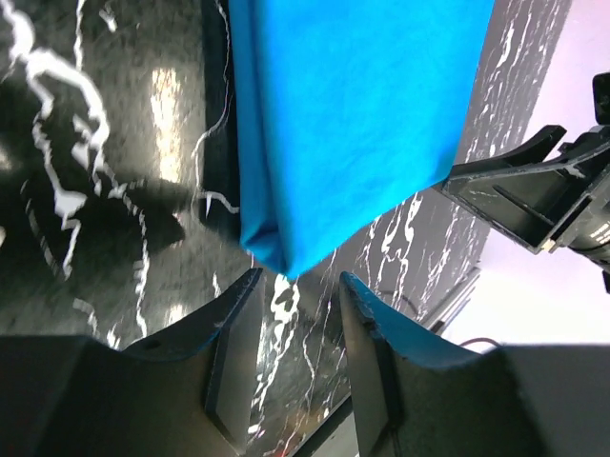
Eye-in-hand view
**Question:** How far should you strafe to line up with the cloth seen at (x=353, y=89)? (Unit: metres) Leave out the unit. Count right as positive.
**Answer:** 0.02

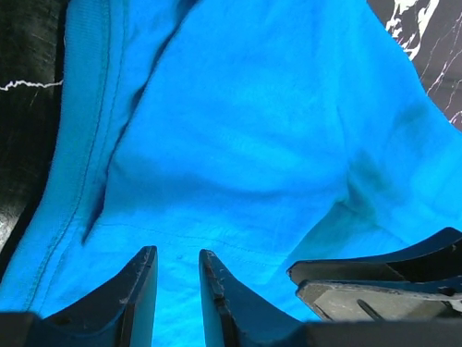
**Question:** How far should you strafe to line up with the cloth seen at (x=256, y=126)? (Unit: metres) Leave out the unit. Use signs: + is right.
**Answer:** 0.04

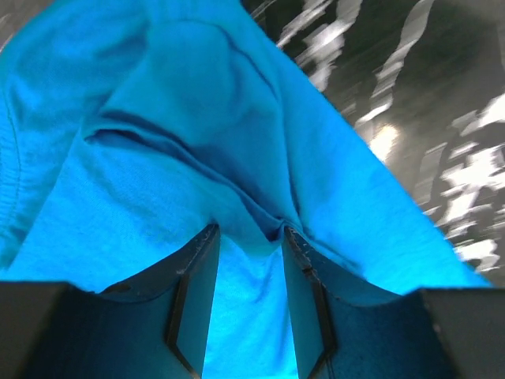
**Question:** How far should you strafe to line up with the turquoise cloth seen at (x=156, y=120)? (Unit: metres) Leave out the unit. Use signs: + is right.
**Answer:** -0.04

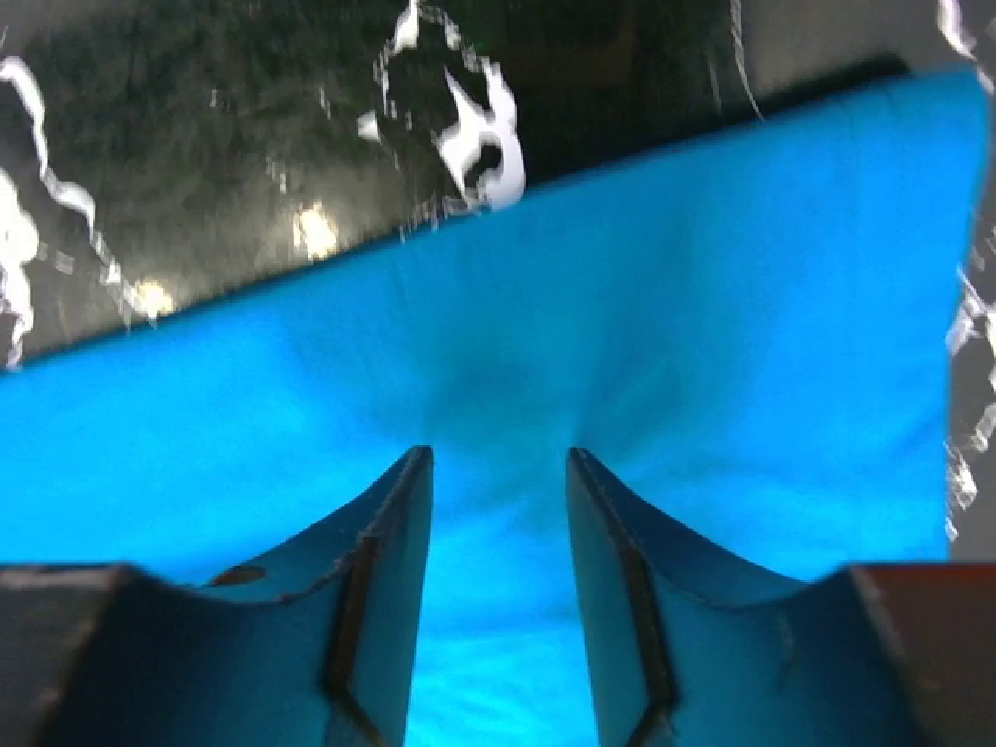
**Question:** How far should you strafe to line up with the turquoise cloth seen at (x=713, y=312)? (Unit: metres) Leave out the unit. Use signs: + is right.
**Answer:** 0.05

